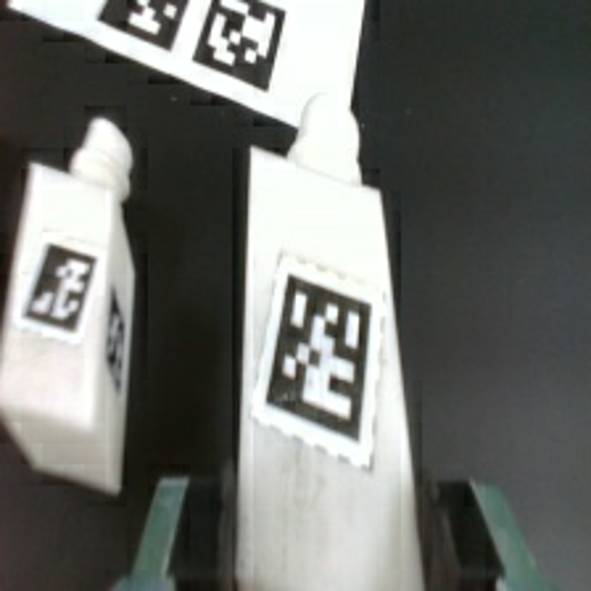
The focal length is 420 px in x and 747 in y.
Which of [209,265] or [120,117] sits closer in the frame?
[209,265]

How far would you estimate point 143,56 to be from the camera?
259mm

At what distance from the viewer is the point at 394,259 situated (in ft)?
0.755

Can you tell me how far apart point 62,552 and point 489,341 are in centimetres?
20.6

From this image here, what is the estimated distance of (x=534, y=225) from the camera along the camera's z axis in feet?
0.819

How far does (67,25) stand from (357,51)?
0.609ft

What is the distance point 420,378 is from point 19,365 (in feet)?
0.564

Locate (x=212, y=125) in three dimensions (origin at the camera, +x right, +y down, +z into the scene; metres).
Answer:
(-0.052, -0.055, 0.247)

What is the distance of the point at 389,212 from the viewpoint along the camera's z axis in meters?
0.241

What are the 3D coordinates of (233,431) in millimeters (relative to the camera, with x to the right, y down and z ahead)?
(-30, 36, 189)

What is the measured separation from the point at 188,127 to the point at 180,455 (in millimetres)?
113

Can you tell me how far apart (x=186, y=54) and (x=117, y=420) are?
0.144 m

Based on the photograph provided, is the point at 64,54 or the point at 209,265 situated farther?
the point at 64,54

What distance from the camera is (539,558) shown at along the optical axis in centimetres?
18.7

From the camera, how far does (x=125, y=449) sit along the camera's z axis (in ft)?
0.597

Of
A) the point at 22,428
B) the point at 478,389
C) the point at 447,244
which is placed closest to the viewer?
the point at 22,428

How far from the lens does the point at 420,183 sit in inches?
9.85

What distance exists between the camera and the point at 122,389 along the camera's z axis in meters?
0.186

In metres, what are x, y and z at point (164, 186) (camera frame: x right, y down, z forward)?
(-0.074, -0.032, 0.229)

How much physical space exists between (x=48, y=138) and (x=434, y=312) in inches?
8.54

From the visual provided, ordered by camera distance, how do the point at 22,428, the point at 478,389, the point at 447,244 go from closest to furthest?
the point at 22,428
the point at 478,389
the point at 447,244

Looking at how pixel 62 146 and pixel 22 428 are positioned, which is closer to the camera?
pixel 22 428

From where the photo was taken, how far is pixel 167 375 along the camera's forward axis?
7.66 inches
